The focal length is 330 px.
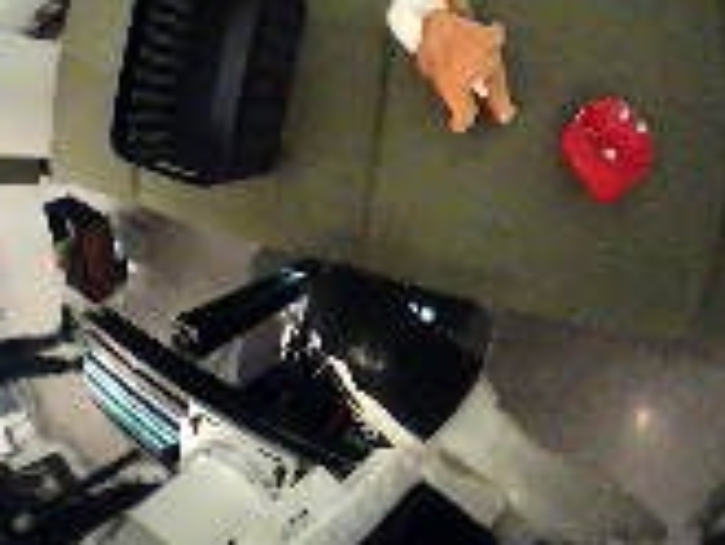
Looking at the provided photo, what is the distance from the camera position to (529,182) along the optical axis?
0.429m

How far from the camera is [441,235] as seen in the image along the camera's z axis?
0.486m

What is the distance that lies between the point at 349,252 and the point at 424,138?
212 millimetres

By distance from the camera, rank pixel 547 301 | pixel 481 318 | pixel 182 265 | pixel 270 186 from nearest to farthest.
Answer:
pixel 547 301, pixel 270 186, pixel 481 318, pixel 182 265

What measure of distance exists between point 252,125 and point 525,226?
1.335ft

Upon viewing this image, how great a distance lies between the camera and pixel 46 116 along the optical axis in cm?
86.5

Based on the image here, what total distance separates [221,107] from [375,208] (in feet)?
1.129

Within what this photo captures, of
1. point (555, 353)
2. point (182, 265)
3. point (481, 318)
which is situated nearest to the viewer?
point (481, 318)

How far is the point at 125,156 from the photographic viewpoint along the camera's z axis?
449 millimetres

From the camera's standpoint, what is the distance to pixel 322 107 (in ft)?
1.559

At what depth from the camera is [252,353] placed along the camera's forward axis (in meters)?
0.789

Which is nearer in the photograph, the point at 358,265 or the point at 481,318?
the point at 358,265

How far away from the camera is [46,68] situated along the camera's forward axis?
2.527ft

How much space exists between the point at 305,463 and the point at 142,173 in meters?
0.693

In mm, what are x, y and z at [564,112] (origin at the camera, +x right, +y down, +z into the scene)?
(286, -195, 387)

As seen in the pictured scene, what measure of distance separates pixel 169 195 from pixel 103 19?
24.33 inches

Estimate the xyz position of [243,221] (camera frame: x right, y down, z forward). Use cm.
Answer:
(-21.7, -8.9, 57.5)

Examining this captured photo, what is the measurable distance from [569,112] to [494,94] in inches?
4.68

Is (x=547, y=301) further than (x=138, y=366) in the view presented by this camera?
Yes

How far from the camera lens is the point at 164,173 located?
0.430 metres

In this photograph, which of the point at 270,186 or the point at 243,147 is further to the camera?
the point at 270,186

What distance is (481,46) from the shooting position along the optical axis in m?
0.313

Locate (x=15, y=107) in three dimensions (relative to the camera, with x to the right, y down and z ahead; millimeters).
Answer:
(-1375, -594, 717)
